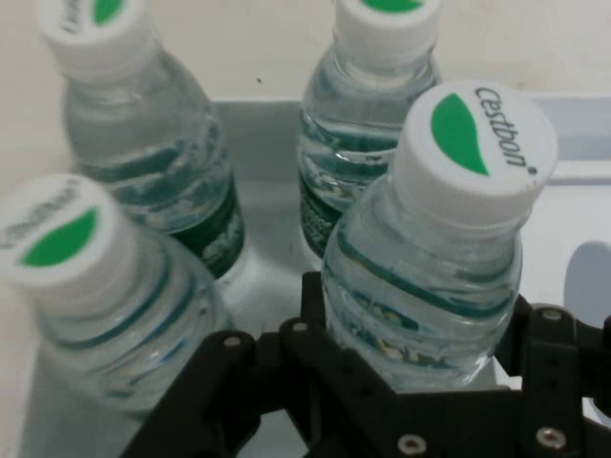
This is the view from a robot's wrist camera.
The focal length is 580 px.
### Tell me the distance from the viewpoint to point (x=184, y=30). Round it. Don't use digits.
Sixteen inches.

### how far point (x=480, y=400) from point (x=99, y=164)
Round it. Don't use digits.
Six inches.

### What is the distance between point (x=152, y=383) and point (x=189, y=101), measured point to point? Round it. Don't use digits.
Four inches.

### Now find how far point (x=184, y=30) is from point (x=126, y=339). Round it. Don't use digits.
Twelve inches.

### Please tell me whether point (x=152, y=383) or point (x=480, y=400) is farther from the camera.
Point (x=152, y=383).

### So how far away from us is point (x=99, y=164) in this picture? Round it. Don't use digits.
Eight inches.

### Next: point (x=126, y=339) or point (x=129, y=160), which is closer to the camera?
Point (x=126, y=339).

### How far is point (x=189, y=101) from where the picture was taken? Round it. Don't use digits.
Eight inches.

